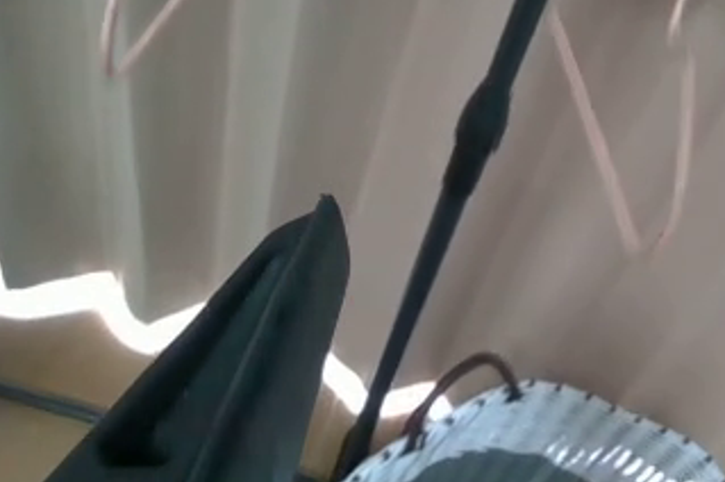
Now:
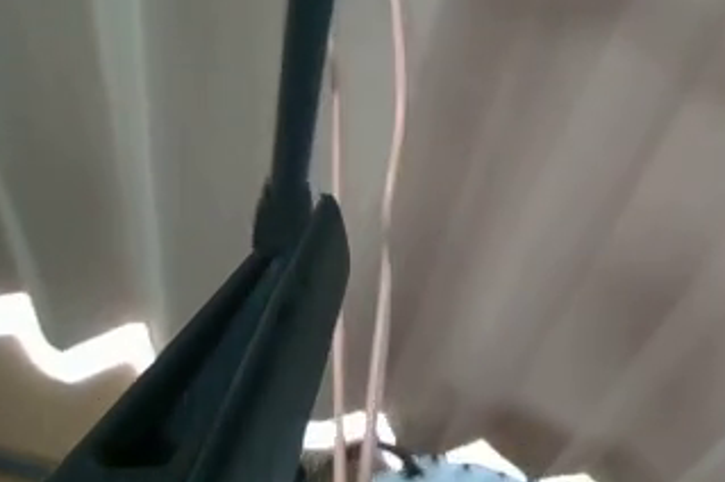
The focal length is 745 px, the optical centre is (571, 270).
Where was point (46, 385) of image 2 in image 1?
[124, 354]
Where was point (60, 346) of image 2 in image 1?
[145, 319]
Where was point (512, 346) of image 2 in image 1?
[572, 310]
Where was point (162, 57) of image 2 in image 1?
[300, 33]
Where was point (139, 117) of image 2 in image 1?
[268, 88]
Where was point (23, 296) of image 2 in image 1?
[109, 274]
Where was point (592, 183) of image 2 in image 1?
[662, 147]
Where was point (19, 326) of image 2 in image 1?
[102, 301]
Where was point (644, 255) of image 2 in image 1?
[700, 216]
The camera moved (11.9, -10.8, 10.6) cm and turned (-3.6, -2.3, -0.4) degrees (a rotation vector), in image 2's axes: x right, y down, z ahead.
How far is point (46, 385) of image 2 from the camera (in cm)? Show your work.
Match in image 1: (124, 354)
Lens distortion: too large to triangulate
Estimated depth: about 102.7 cm
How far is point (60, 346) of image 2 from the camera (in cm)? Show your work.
Match in image 1: (145, 319)
Lens distortion: too large to triangulate
Estimated depth: about 104.4 cm
